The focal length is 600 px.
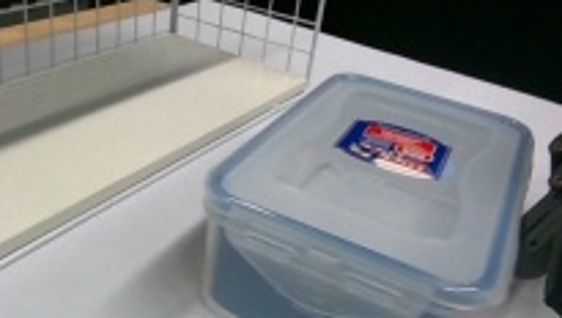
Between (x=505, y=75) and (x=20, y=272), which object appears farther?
(x=505, y=75)

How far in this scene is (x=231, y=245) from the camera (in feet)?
0.841

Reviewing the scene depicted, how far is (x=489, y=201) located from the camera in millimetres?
279

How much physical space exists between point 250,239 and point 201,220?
9.9cm

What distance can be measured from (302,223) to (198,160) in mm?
175

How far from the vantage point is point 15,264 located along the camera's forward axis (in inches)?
11.11

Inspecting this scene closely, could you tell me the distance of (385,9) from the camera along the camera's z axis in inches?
30.98

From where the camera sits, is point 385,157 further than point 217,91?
No

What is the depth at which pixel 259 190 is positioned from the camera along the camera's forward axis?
25.8 cm

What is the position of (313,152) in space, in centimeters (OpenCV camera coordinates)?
(1.5, -0.3, 29.6)

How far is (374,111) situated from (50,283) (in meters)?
0.197

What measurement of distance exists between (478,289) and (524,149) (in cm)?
12.6

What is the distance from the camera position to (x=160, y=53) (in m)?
0.531

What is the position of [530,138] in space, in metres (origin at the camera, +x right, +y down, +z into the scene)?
(0.134, -0.011, 0.343)

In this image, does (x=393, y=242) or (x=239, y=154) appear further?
(x=239, y=154)

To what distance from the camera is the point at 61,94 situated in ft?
1.401

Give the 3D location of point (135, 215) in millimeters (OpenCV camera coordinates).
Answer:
(-85, 33, 337)

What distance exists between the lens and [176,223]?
1.107 ft

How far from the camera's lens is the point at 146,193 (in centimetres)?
35.8

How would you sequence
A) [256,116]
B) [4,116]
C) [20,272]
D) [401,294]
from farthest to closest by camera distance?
[256,116], [4,116], [20,272], [401,294]

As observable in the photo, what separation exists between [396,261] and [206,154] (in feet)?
0.683

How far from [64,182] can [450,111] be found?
0.227 m

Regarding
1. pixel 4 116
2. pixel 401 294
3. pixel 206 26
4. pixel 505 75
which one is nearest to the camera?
pixel 401 294
